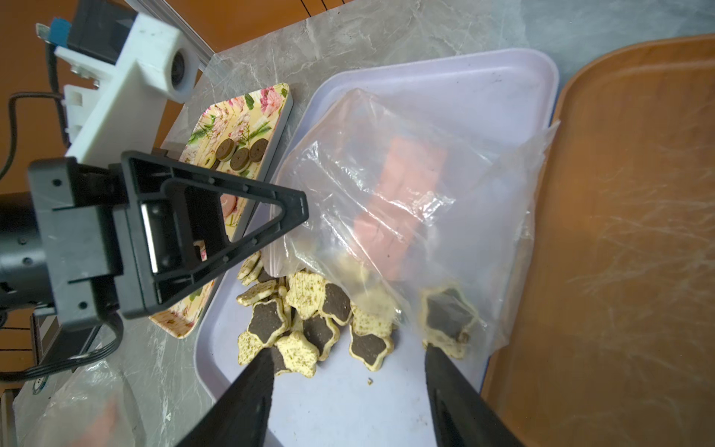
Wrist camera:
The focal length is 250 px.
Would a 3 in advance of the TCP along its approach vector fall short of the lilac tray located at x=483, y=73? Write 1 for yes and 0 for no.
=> 1
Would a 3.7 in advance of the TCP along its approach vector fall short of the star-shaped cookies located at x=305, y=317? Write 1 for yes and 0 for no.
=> 0
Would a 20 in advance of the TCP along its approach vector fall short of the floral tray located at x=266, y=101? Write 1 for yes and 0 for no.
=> 0
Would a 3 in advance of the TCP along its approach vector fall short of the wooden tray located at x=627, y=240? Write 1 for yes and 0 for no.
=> 0
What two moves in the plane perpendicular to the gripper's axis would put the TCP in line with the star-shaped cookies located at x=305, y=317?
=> left by 32 mm; down by 47 mm
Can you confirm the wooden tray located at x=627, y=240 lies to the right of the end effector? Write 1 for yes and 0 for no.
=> 1
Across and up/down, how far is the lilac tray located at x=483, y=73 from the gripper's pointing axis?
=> right by 104 mm; up by 95 mm
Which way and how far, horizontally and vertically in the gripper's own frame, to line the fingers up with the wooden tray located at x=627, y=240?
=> right by 135 mm; up by 24 mm
